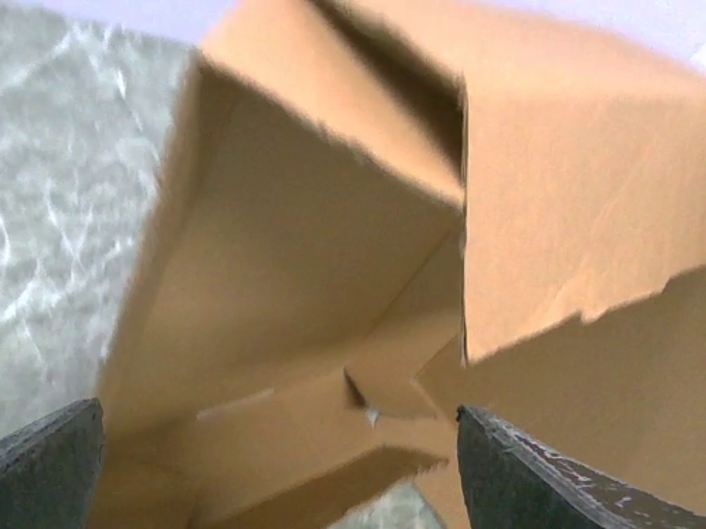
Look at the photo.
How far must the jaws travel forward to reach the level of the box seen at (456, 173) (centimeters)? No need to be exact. 3 centimeters
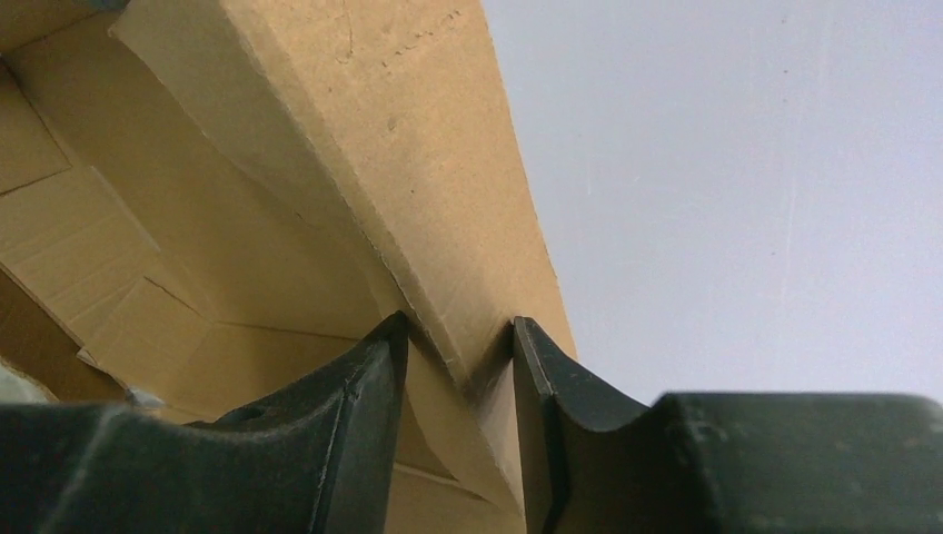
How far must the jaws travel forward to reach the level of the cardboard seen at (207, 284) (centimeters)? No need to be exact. 10 centimeters
